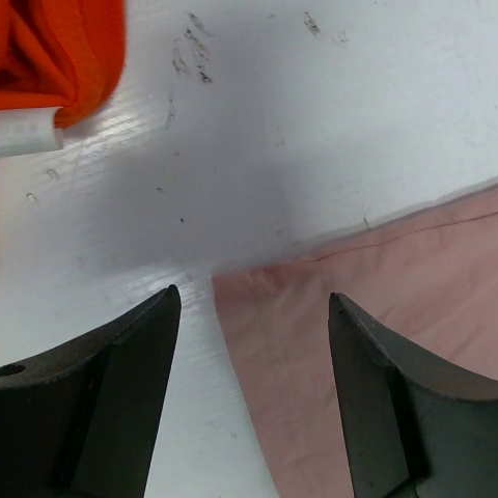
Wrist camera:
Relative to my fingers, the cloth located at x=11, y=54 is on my left.
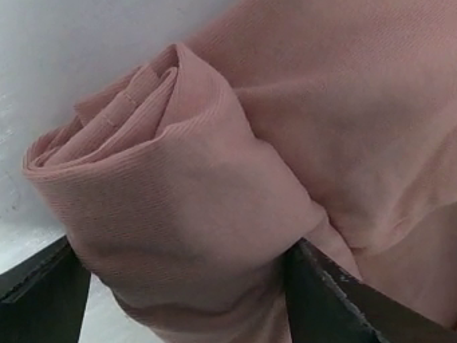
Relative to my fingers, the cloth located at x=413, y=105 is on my right.
